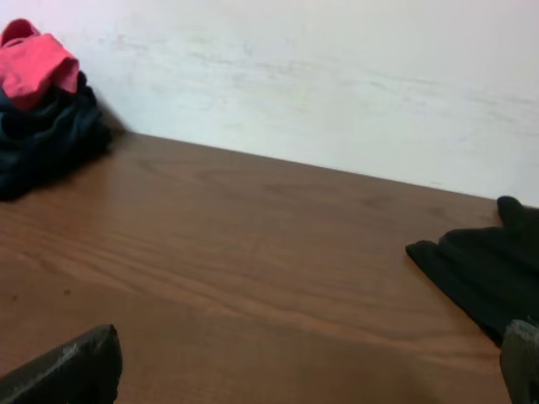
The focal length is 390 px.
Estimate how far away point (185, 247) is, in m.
0.405
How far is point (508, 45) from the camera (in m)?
0.493
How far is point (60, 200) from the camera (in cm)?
45.1
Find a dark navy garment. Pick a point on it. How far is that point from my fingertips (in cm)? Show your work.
Where the fingertips would meet: at (306, 354), depth ≈ 9.5 cm
Dark navy garment: at (5, 149), depth ≈ 41.1 cm
Forward = object depth − fingertip depth = 41.1 − 9.5 = 31.6 cm
Right of the fingertips ≈ -32.4 cm
Down from the fingertips ≈ -10.3 cm
Total distance = √(forward² + right² + down²) = √(31.6² + (-32.4)² + (-10.3)²) = 46.4 cm
